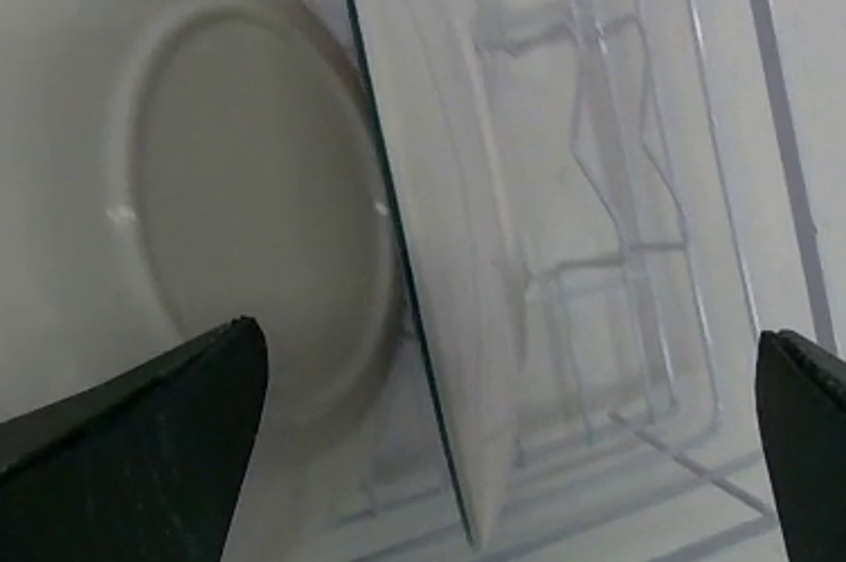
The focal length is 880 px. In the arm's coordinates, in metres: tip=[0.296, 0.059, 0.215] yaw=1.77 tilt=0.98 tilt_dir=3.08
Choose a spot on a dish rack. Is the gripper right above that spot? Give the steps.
Dish rack: at (615, 257)
Spot straight below the gripper: (335, 308)
Error right in the picture ≈ 0.121 m
Error up in the picture ≈ 0.024 m
Picture right, in the arm's axes = (cos(yaw), sin(yaw)) = (cos(1.77), sin(1.77)) = (-0.198, 0.980)
Picture up, in the arm's axes = (-sin(yaw), cos(yaw)) = (-0.980, -0.198)
Move = error right × picture right + error up × picture up = 0.121 × (-0.198, 0.980) + 0.024 × (-0.980, -0.198) = (-0.047, 0.114) m
Target = tip + move = (0.296, 0.059) + (-0.047, 0.114) = (0.249, 0.173) m
Length of the move = √((-0.047)² + 0.114²) = 0.123 m
Lined up (within 0.02 m)? 0.123 ≥ 0.02, so no
